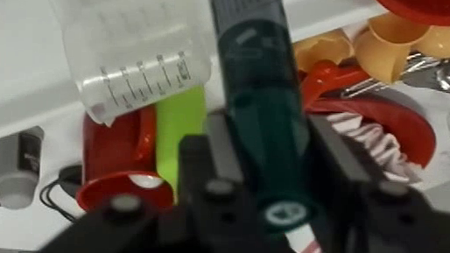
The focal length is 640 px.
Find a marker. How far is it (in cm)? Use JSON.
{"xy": [247, 0], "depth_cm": 17.7}
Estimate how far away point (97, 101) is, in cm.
42.0
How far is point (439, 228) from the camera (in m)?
0.12
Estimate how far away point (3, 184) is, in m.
0.57
